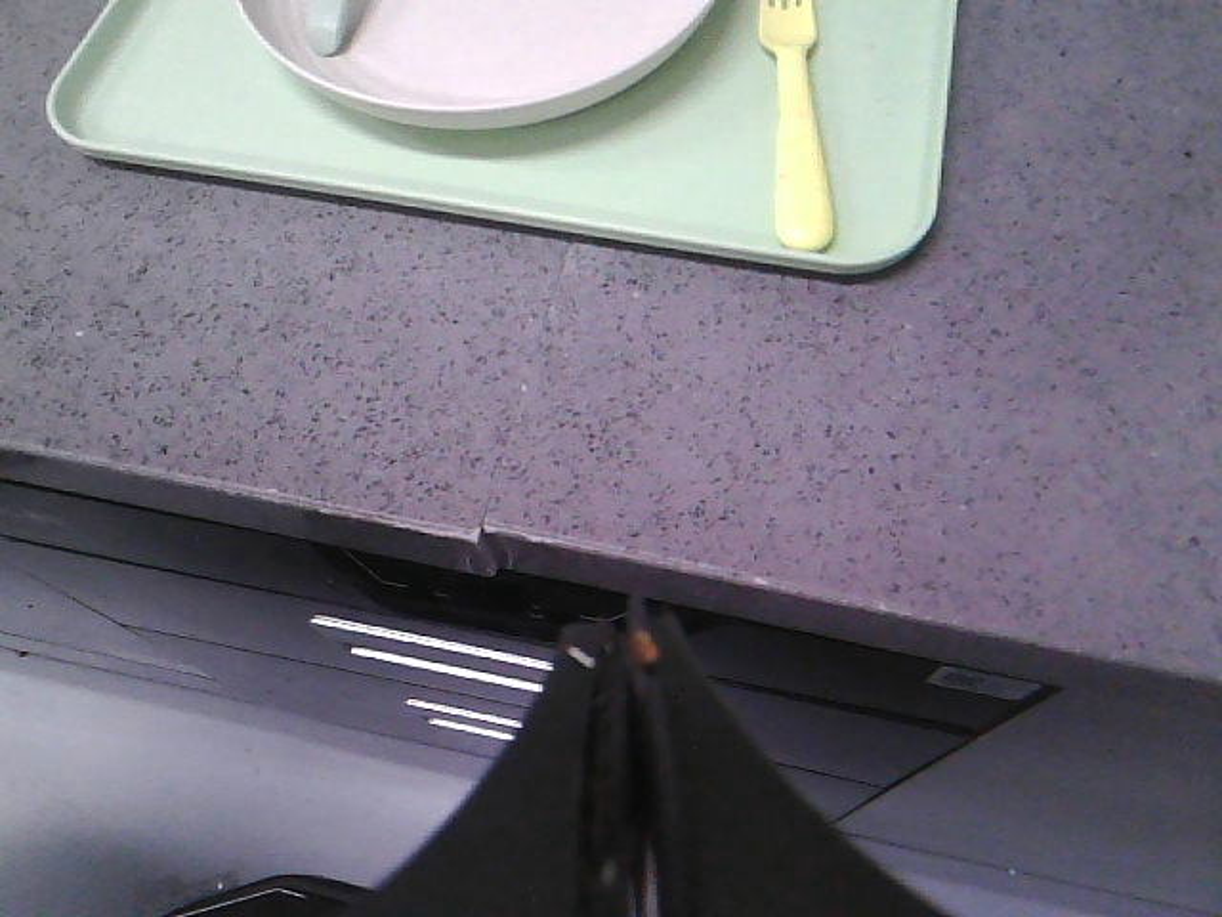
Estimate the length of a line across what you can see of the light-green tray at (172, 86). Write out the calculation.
Physical size ≈ 36.4 cm
Opposite edges: (63, 136), (942, 136)
Size in the image = 942 − 63 = 879 px
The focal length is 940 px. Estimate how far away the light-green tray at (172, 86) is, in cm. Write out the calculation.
Distance from the camera = focal length × physical size ÷ size in the image = 940 × 36.4 ÷ 879 = 38.9 cm
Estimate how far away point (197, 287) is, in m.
0.375
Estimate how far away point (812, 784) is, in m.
0.718
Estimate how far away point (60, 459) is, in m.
0.344
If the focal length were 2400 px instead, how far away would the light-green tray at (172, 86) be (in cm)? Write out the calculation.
Distance from the camera = focal length × physical size ÷ size in the image = 2400 × 36.4 ÷ 879 = 99.4 cm
